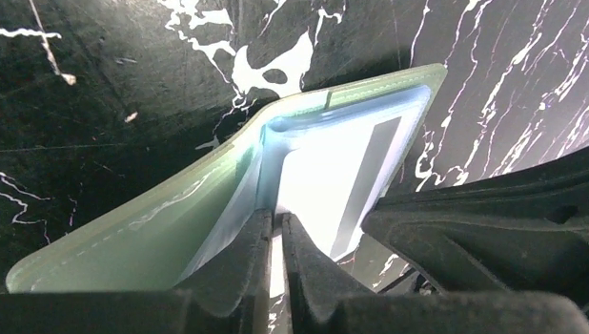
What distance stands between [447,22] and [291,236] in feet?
0.347

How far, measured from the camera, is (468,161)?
27.7 cm

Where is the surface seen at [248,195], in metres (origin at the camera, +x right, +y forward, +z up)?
(-0.015, 0.137, -0.009)

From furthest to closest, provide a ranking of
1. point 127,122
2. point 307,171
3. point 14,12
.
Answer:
1. point 307,171
2. point 127,122
3. point 14,12

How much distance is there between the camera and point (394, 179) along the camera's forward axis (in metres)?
0.220

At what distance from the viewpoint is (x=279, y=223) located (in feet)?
0.493

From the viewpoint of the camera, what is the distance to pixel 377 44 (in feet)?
0.467

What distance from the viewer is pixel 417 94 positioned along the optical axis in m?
0.154

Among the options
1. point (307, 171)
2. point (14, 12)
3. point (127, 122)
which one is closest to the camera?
point (14, 12)

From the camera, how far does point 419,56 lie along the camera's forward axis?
16.3cm

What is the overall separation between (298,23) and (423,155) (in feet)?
0.437

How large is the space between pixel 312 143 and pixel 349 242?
0.294 ft

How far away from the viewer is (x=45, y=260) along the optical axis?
0.106 metres

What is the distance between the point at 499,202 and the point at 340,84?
0.074 m

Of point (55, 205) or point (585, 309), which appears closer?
point (55, 205)

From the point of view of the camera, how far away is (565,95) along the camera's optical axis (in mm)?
328

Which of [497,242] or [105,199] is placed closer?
[105,199]

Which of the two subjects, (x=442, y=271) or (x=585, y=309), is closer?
(x=585, y=309)

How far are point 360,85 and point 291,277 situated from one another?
0.080 meters

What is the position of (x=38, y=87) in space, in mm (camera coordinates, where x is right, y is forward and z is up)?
(-52, 82, 16)

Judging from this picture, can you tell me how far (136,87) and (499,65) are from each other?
0.621ft

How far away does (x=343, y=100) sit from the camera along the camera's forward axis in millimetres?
143

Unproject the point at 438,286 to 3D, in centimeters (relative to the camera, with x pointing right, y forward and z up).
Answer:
(6.2, 17.8, -5.1)
